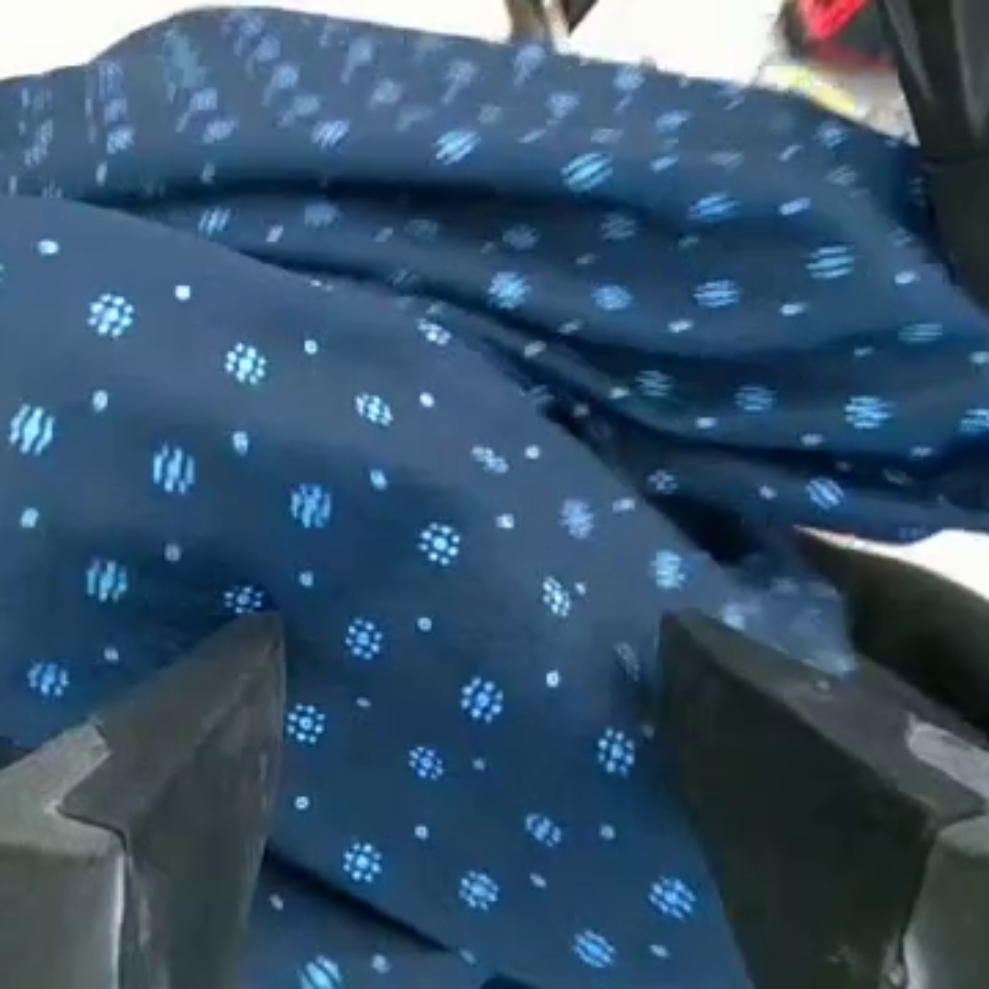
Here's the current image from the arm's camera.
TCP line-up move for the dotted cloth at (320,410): left by 0.018 metres / up by 0.027 metres
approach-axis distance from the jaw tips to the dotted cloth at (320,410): 0.011 metres
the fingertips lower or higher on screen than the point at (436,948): higher
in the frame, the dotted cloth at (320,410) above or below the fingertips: above
